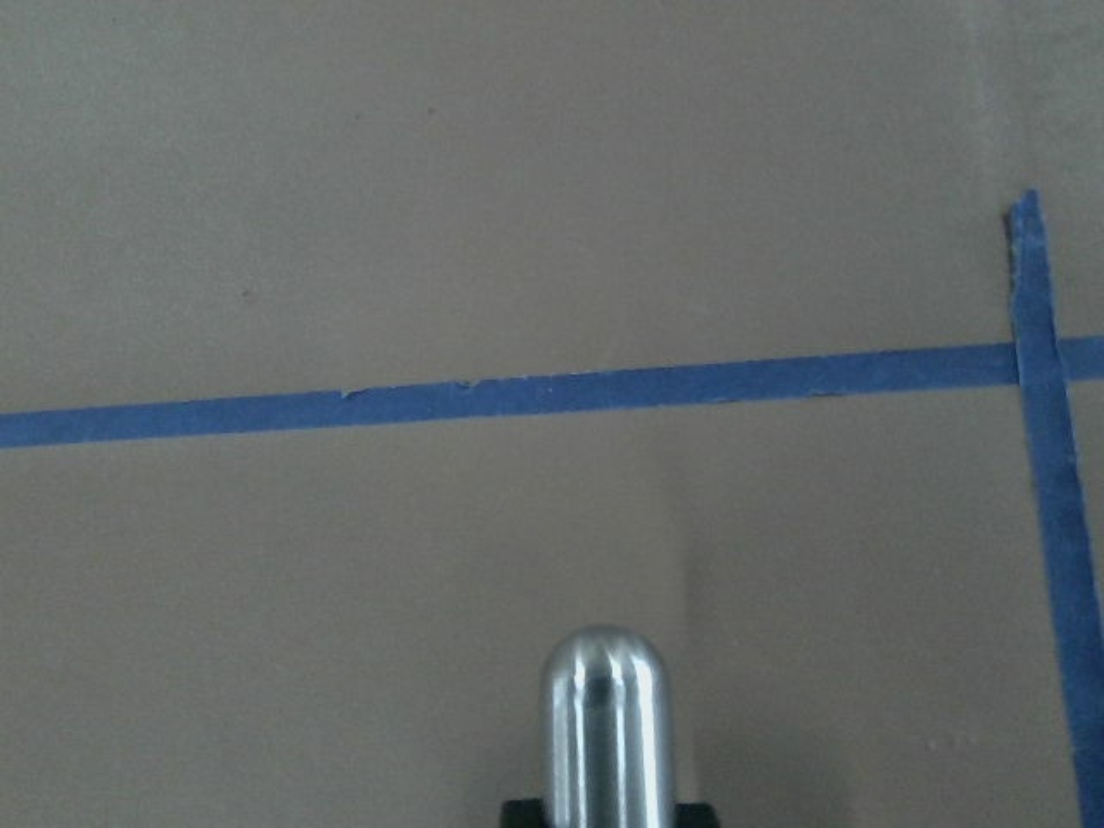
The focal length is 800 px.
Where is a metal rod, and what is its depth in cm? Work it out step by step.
Position in the image: (609, 720)
Opposite edges: (545, 727), (670, 727)
Apparent size = 670 - 545 = 125 px
Actual size ≈ 2.4 cm
Depth = focal length * actual size / apparent size = 800 * 2.4 / 125 = 15.4 cm
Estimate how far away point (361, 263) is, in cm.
21.6
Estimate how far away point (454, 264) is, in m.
0.211
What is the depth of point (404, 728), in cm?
19.4
